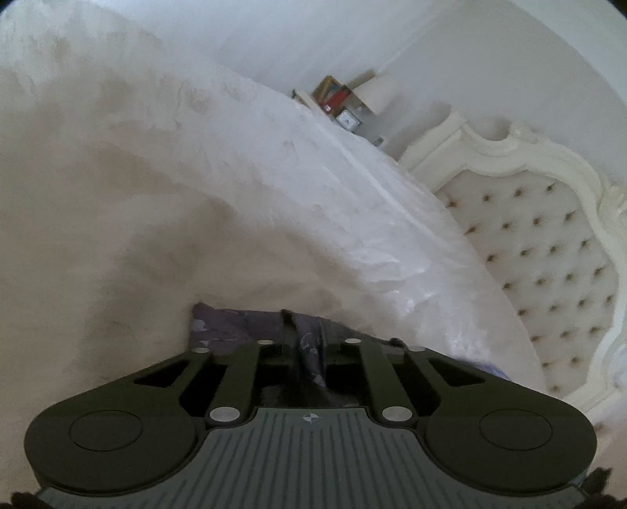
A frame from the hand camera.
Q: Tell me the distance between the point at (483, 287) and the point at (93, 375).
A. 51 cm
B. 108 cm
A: B
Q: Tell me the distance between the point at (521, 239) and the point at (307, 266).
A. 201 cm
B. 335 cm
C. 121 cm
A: C
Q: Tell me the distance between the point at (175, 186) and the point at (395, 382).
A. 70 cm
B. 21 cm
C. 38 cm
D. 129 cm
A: B
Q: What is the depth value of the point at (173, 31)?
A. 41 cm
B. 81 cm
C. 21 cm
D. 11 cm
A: B
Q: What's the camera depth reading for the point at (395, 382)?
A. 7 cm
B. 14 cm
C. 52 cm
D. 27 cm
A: A
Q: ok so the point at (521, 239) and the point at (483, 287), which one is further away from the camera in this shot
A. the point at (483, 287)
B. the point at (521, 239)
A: B
